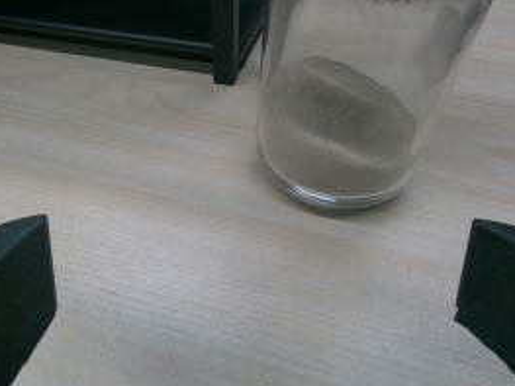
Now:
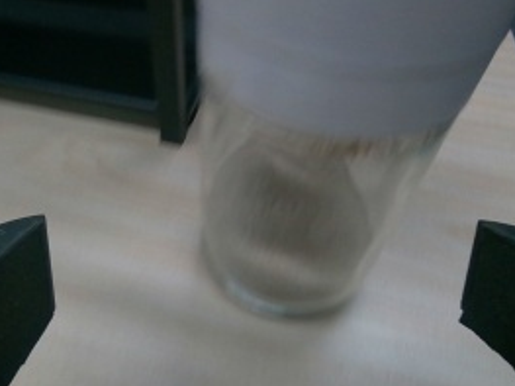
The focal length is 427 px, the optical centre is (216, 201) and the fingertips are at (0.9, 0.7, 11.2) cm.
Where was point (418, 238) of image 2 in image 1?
[464, 157]
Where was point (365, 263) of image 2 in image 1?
[413, 155]
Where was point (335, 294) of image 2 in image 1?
[385, 188]
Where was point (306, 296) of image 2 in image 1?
[357, 187]
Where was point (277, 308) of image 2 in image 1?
[327, 200]
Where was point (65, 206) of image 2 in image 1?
[128, 131]
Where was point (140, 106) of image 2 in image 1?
[198, 48]
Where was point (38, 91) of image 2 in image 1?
[104, 40]
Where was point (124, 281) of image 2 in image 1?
[183, 186]
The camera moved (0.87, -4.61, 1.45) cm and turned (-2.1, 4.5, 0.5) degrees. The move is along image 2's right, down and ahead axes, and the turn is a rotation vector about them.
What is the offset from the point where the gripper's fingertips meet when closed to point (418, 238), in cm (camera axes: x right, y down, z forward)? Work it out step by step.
Match in image 1: (464, 157)
Lens distortion: small
With the camera's turn undone = (464, 157) rotated by (2.1, -4.5, -0.5) degrees = (422, 141)
Shift in y = 141 - 238 = -97 px
Pixels from centre = 141 - 201 = -60 px
Depth = (focal length · move down - pixels from centre · move ahead) / shift = (427 · (-4.61) - (-60) · 1.45) / (-97) = (-1968.47 - (-87)) / (-97) = -1881.47 / (-97) = 19.4 cm
Right of the camera = (x - centre x) · depth / focal length = (418 - 216) · 19.4 / 427 = 9.2 cm
Down from the camera = (y - centre y) · depth / focal length = (238 - 201) · 19.4 / 427 = 1.7 cm
Offset = (right, down, depth) - fingertips = (9.2, 1.7, 19.4) - (0.9, 0.7, 11.2) = (8.3, 1.0, 8.2) cm
Between the fingers? no
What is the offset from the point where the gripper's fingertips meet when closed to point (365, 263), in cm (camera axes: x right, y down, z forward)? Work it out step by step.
Match in image 1: (413, 155)
Lens distortion: small
With the camera's turn undone = (413, 155) rotated by (2.1, -4.5, -0.5) degrees = (374, 139)
Shift in y = 139 - 263 = -124 px
Pixels from centre = 139 - 201 = -62 px
Depth = (focal length · move down - pixels from centre · move ahead) / shift = (427 · (-4.61) - (-62) · 1.45) / (-124) = (-1968.47 - (-89.9)) / (-124) = -1878.57 / (-124) = 15.1 cm
Right of the camera = (x - centre x) · depth / focal length = (365 - 216) · 15.1 / 427 = 5.3 cm
Down from the camera = (y - centre y) · depth / focal length = (263 - 201) · 15.1 / 427 = 2.2 cm
Offset = (right, down, depth) - fingertips = (5.3, 2.2, 15.1) - (0.9, 0.7, 11.2) = (4.4, 1.5, 3.9) cm
Between the fingers? no
